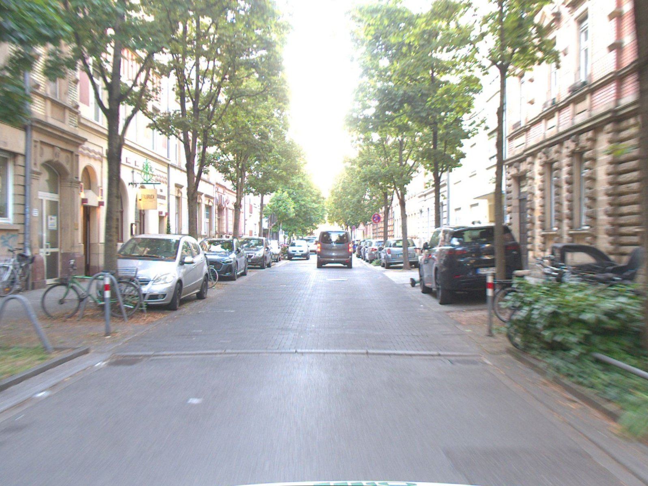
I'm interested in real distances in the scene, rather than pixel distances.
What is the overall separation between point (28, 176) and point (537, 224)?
15.6 meters

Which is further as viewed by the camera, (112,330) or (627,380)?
(112,330)

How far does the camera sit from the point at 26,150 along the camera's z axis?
1717 cm

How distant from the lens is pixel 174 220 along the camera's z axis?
3343 cm

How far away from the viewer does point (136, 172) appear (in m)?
26.9

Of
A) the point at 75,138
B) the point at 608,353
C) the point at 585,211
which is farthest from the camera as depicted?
the point at 75,138

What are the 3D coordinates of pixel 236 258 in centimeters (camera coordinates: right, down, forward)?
(-319, 56, 2377)

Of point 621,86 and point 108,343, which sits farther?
point 621,86

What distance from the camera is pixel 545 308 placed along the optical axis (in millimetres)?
8374

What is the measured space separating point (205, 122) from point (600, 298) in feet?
56.3

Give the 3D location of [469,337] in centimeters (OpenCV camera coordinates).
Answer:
(241, 148, 1078)

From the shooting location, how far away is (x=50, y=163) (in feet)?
60.9

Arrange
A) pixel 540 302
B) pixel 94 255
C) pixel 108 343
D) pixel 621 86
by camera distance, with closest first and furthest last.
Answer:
pixel 540 302 < pixel 108 343 < pixel 621 86 < pixel 94 255

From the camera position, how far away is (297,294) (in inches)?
721

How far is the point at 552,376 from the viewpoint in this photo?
731 centimetres

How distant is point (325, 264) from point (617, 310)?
2716 centimetres

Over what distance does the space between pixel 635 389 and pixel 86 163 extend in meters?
19.2

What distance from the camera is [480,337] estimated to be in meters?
10.6

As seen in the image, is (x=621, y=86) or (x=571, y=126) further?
(x=571, y=126)

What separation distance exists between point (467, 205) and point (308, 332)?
23383 millimetres

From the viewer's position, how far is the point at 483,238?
643 inches

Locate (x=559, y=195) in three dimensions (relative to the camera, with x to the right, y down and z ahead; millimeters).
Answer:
(6994, -1329, 19289)

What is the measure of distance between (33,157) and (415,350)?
40.9ft
